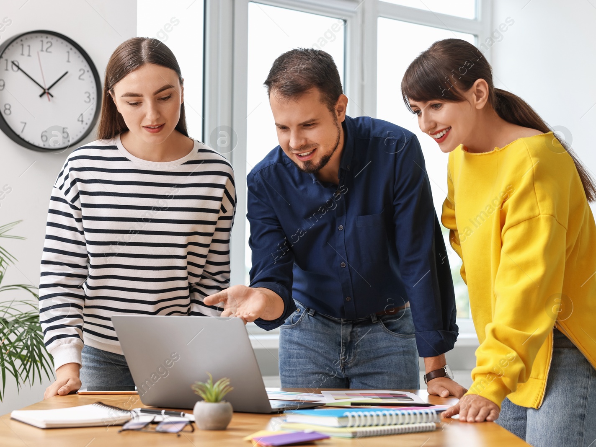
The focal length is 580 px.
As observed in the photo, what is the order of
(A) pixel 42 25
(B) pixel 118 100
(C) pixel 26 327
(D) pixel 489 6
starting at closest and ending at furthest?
(B) pixel 118 100 → (C) pixel 26 327 → (A) pixel 42 25 → (D) pixel 489 6

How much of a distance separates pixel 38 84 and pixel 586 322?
213cm

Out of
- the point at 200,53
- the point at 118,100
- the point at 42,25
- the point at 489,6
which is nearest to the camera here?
the point at 118,100

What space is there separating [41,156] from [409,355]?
166 cm

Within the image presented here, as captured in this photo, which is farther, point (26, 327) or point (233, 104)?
point (233, 104)

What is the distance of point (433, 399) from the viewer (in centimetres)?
126

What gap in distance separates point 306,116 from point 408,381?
2.53 ft

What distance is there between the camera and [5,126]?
2.26 meters

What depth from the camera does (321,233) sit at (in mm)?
1636

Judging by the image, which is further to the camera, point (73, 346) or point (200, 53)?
point (200, 53)

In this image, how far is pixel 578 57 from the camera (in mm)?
3026

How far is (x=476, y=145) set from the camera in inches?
53.3

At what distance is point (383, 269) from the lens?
162cm

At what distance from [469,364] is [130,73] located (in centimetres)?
257

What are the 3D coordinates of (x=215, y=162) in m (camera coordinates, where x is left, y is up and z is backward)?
(0.23, 0.17, -1.62)

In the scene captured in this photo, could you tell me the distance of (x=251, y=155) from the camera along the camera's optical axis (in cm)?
297

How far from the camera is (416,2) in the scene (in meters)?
3.46

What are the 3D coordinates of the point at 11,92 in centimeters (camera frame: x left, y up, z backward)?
(112, 51, -228)

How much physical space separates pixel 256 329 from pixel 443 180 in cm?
151

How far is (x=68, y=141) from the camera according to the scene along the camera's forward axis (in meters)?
2.36

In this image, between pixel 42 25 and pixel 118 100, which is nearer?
pixel 118 100

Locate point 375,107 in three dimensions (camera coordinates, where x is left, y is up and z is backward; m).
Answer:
(-0.44, 0.66, -3.26)

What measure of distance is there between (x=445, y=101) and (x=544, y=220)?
36 cm
